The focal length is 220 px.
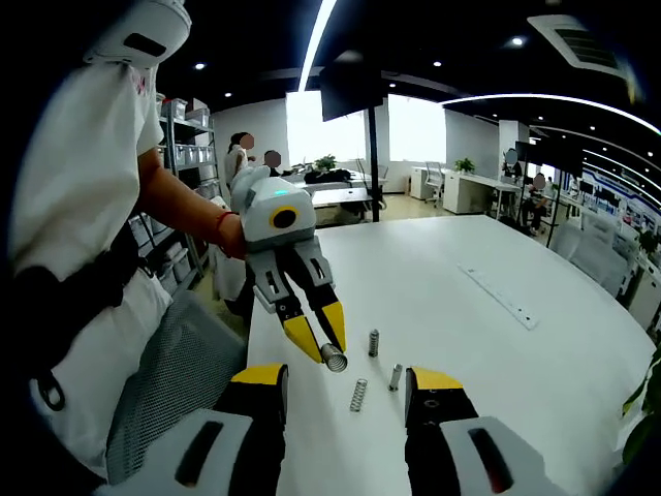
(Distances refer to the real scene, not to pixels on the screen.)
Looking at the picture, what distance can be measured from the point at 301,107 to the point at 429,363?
15.933 ft

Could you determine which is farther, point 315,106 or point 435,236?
point 315,106

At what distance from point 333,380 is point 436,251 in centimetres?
54.8

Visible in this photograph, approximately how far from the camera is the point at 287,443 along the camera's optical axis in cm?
21.4

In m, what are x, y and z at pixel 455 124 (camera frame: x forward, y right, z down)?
(4.234, 2.991, -3.607)

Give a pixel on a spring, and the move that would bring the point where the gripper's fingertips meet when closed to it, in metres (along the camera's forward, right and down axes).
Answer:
(358,395), offset (0.158, 0.024, 0.133)

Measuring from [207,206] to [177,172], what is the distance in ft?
6.420

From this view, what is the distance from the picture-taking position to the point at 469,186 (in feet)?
11.154

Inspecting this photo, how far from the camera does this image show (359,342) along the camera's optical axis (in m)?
0.378

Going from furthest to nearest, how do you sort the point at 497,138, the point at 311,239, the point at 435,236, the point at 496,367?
the point at 497,138 → the point at 435,236 → the point at 496,367 → the point at 311,239

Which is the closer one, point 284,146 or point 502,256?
point 502,256

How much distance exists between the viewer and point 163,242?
5.189 feet

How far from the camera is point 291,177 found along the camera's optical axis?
2530mm

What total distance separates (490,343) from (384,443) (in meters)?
0.276

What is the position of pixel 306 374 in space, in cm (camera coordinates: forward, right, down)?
(32.2, -5.5, 17.9)

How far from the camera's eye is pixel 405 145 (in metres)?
4.415

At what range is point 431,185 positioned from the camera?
410.5 cm

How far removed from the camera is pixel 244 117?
11.609ft
